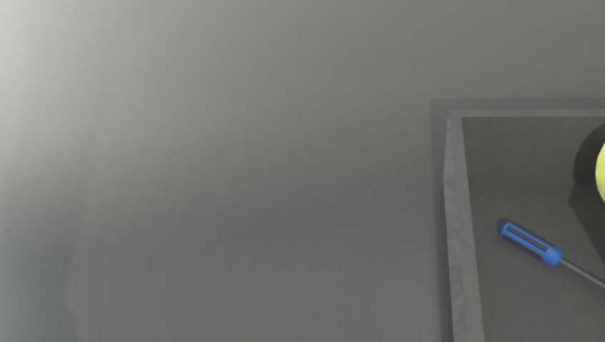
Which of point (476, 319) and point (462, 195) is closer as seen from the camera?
point (476, 319)

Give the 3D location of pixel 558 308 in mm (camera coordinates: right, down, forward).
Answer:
(180, 97, 456)

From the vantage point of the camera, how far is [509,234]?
49.5cm

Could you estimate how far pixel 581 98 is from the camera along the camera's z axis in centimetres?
63.0

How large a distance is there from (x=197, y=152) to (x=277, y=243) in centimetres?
14.5

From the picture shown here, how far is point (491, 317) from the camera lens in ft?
1.495

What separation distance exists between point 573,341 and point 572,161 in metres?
0.156

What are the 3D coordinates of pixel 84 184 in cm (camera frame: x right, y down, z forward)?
(-20.3, 1.2, 60.5)

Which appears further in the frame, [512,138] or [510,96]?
[510,96]

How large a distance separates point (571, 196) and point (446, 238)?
112 mm

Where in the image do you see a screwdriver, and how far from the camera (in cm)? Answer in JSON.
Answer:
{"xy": [541, 250], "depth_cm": 47.9}

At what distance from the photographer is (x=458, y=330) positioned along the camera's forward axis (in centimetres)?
41.6

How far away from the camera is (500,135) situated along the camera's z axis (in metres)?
0.516

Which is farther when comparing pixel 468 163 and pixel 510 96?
pixel 510 96

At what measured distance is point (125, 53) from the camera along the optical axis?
0.769 meters

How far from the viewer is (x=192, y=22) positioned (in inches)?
31.86

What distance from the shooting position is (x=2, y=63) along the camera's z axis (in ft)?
2.553

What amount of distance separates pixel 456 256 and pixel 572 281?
102 mm
